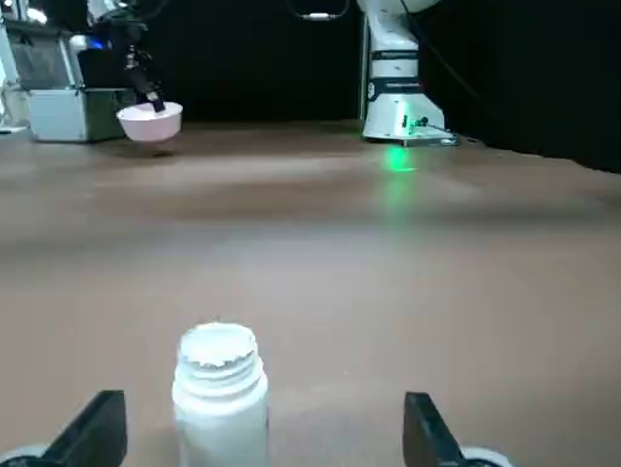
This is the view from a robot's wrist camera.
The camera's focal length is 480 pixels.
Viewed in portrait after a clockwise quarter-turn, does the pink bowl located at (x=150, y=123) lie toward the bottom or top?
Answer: top
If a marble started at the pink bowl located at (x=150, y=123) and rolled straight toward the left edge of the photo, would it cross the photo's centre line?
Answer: no
